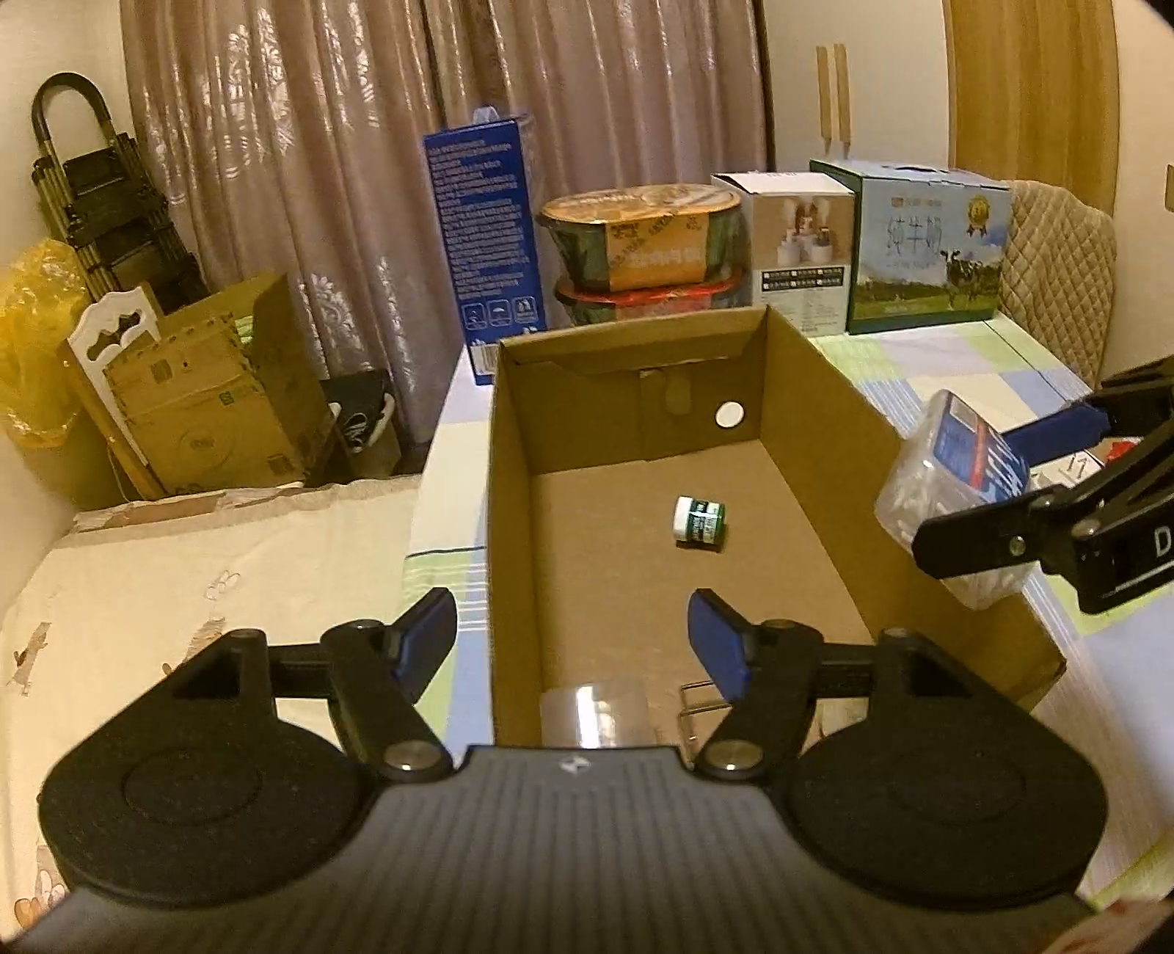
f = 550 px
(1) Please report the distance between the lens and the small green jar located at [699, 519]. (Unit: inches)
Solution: 14.4
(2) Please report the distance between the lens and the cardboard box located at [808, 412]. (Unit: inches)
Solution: 14.0
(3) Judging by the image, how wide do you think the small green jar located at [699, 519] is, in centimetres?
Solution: 3.6
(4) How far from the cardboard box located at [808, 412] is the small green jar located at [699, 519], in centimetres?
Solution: 10.7
